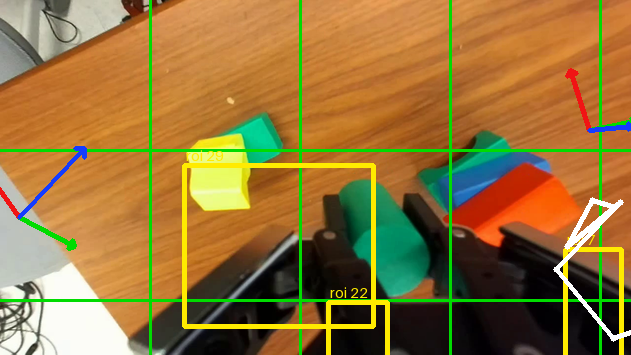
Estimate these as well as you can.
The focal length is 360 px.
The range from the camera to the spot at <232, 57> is 25 cm.
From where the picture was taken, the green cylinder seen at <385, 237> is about 13 cm away.
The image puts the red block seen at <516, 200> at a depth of 20 cm.
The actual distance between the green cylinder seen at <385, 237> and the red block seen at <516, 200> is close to 11 cm.
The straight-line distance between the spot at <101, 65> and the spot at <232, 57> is 9 cm.
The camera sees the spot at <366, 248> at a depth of 14 cm.
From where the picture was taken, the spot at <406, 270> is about 14 cm away.
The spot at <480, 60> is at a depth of 25 cm.
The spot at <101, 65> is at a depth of 25 cm.
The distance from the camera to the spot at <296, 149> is 27 cm.
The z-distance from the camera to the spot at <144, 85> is 26 cm.
